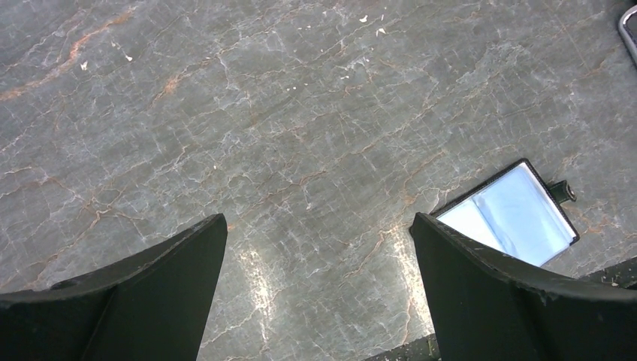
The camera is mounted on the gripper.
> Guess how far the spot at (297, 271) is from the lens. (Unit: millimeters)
327 millimeters
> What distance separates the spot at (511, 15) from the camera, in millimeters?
391 millimeters
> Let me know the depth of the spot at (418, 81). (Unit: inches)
14.5 inches
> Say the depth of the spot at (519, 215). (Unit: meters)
0.341 meters
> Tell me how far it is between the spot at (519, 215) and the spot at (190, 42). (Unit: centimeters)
40.4 centimeters
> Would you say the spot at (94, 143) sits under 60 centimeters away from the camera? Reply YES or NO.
YES
